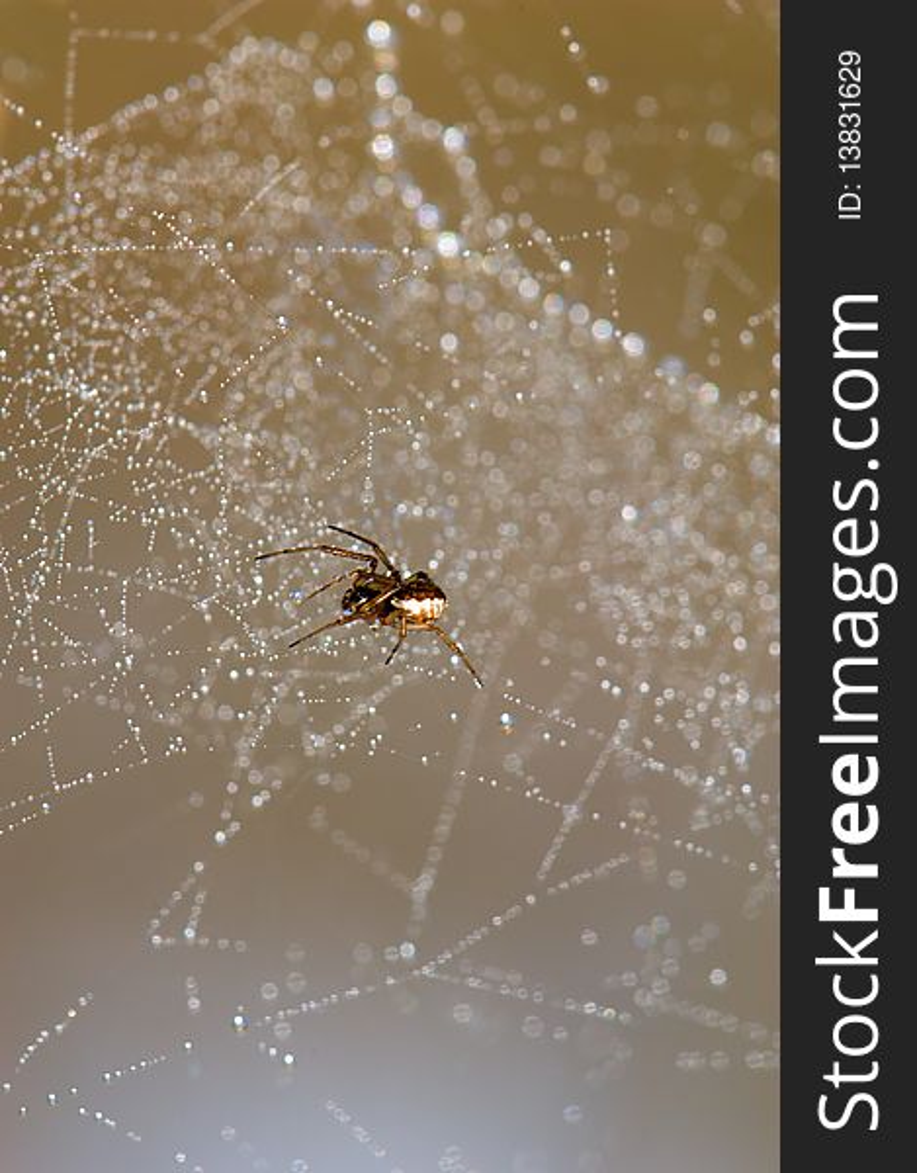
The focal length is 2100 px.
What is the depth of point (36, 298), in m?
0.10
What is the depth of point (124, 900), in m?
0.11
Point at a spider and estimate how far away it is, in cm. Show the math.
Pixel: (382, 595)
Edge pixels: (272, 550), (481, 683)
Span in pixels = √((481 − 272)² + (683 − 550)²) = 248 px
Actual span ≈ 1.2 cm
Depth = focal length × actual span ÷ span in pixels = 2100 × 1.2 ÷ 248 = 10.2 cm
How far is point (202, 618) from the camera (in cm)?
10.1
